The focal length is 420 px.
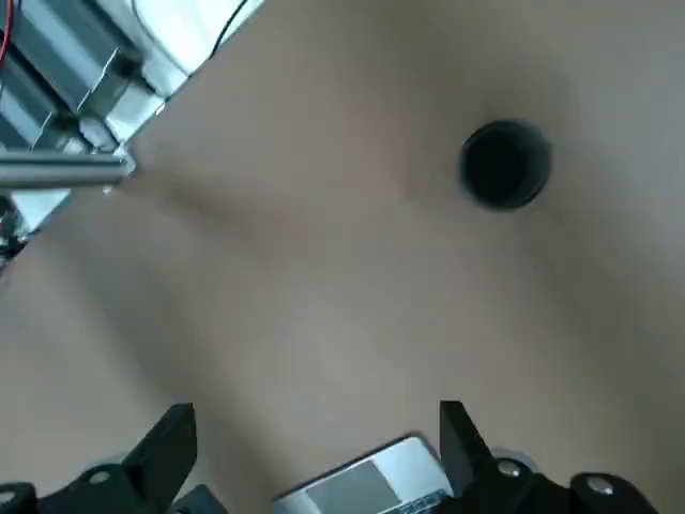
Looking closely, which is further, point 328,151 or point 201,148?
point 201,148

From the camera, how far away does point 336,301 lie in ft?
1.97

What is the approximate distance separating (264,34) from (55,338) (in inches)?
26.00

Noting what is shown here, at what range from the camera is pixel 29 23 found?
22.65 inches

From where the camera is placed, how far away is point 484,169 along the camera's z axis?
1.622ft

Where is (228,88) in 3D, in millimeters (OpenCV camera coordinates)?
(-161, -238, 575)

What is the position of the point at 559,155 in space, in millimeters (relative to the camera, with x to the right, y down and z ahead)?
(254, -122, 487)

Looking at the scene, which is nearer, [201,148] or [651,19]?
[651,19]

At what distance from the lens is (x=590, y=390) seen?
1.755 feet

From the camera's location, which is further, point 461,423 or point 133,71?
point 133,71

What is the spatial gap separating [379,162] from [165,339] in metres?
0.46

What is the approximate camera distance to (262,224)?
606 millimetres

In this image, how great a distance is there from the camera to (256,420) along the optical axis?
68.5 cm

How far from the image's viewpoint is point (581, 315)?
0.52 m

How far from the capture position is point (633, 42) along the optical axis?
0.45 metres

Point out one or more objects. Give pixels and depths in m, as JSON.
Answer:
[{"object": "pen holder", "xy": [505, 163], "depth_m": 0.484}]

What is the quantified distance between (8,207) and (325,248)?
23.33 inches

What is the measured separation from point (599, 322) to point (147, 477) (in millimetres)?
552
